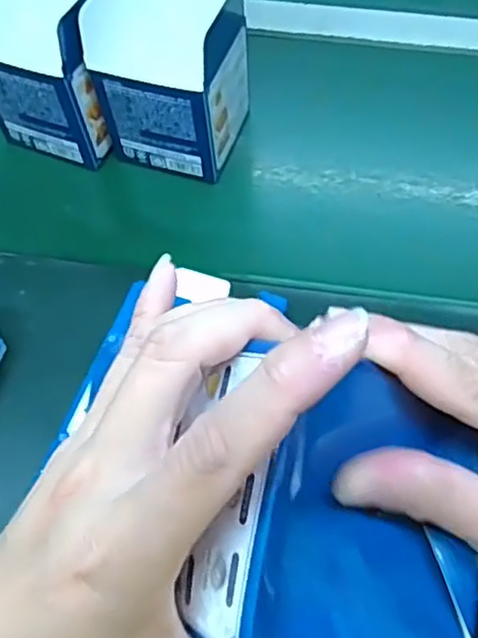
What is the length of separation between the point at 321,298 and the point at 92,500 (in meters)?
0.29

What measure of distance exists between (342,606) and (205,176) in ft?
1.15

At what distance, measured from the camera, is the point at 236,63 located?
0.46 meters

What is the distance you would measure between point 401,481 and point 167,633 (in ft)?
0.25

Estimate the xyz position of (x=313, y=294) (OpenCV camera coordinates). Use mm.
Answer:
(49, -17, 437)

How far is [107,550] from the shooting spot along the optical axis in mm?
165

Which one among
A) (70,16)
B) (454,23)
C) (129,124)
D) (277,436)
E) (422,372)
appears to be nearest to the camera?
(277,436)

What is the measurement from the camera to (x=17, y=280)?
45.9cm

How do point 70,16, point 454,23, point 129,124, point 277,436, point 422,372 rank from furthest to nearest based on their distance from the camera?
point 454,23
point 129,124
point 70,16
point 422,372
point 277,436

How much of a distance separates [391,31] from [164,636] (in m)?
0.51

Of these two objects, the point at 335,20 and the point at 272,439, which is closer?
the point at 272,439

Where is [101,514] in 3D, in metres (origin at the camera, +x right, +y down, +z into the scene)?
(-0.033, 0.047, 0.169)

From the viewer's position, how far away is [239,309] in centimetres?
19.0

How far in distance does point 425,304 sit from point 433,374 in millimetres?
268

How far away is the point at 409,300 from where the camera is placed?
440 millimetres

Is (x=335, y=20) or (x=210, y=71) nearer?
(x=210, y=71)

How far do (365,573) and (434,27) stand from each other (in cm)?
48.8

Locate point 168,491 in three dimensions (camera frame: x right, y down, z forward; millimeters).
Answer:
(-16, 40, 160)

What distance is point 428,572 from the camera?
21.2 cm

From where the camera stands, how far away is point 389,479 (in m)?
0.20

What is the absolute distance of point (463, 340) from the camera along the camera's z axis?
201 mm

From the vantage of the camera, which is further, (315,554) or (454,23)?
(454,23)

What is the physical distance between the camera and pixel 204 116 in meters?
0.43
